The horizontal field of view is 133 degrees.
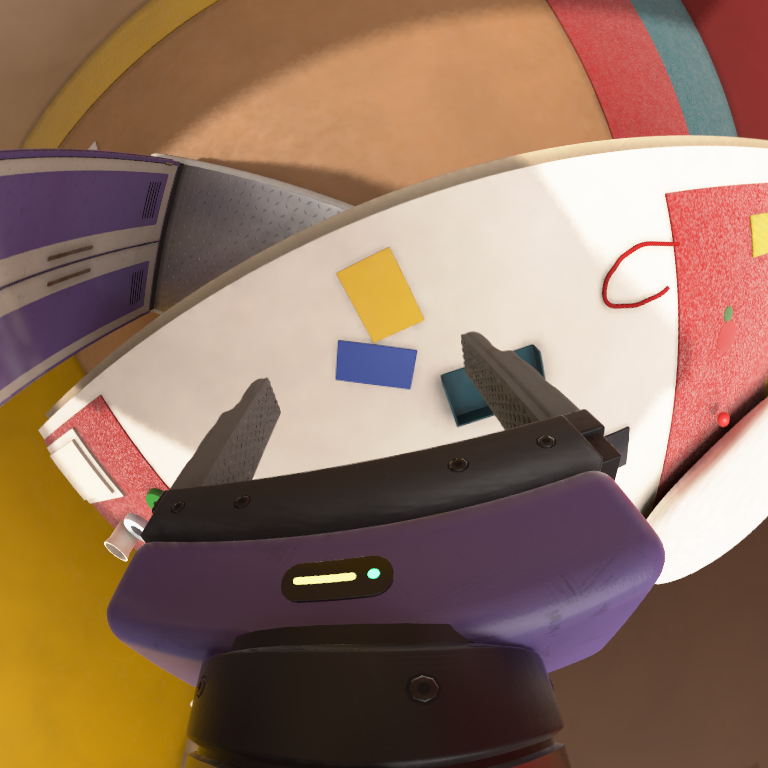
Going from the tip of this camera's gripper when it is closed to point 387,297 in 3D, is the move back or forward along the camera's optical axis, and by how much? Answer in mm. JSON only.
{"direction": "forward", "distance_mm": 163}

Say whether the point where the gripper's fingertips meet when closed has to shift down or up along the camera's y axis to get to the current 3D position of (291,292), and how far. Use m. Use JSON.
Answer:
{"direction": "up", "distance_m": 0.097}

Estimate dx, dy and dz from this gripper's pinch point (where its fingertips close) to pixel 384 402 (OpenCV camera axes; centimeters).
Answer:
(1.0, 2.8, 22.8)

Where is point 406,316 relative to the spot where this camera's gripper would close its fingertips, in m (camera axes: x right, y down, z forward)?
(0.034, -0.069, 0.172)

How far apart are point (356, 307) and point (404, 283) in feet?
0.192

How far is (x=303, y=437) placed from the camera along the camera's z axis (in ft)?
1.461

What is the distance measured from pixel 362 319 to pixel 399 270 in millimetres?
68

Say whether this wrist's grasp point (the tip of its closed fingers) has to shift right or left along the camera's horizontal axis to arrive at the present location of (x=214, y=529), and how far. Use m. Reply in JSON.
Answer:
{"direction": "left", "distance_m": 0.028}

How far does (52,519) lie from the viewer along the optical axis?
0.849 m

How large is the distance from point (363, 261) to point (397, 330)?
0.085m

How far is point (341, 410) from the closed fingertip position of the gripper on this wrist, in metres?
0.244

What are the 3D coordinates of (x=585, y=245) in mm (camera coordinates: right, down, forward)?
(229, -158, 307)

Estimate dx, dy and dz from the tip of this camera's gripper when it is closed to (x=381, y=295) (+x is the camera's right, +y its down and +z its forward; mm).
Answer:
(7, -90, 162)

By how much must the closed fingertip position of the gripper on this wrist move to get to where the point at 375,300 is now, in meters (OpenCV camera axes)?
(0.001, -0.085, 0.165)

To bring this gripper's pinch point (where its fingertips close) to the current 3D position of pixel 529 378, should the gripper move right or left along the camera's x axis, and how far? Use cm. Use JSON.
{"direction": "right", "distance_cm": 6.4}

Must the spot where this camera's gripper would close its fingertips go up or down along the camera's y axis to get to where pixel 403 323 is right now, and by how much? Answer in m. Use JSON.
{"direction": "up", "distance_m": 0.061}

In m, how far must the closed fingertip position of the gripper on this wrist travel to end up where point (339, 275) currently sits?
0.193

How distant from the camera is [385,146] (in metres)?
0.833

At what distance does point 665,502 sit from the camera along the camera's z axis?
42.4 centimetres

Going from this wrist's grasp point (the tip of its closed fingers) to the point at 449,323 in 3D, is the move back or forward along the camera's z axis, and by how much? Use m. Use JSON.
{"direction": "forward", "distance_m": 0.176}
